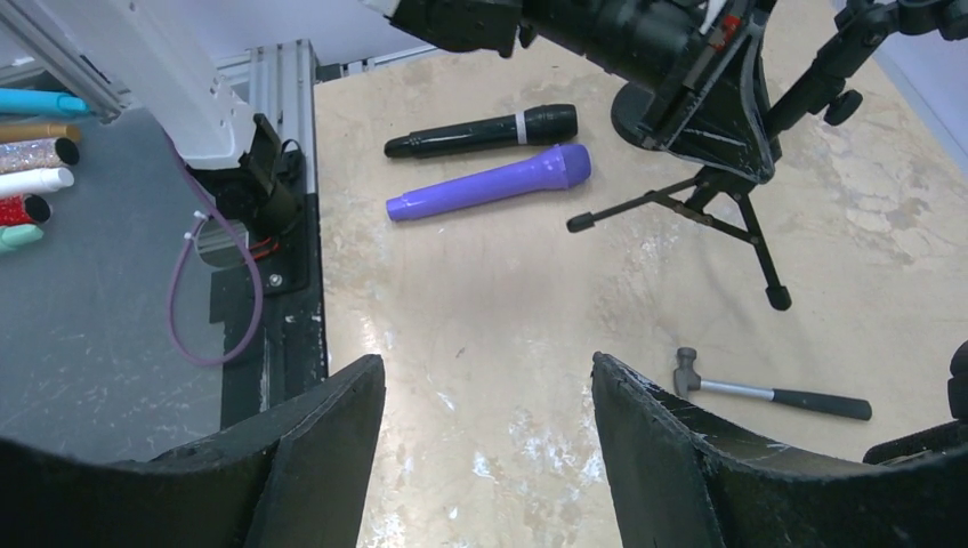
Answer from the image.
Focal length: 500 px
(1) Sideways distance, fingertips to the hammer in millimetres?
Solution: 298 right
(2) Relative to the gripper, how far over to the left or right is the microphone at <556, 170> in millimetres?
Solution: 71 right
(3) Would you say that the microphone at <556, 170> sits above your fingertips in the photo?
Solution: yes
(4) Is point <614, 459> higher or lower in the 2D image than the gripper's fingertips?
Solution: lower
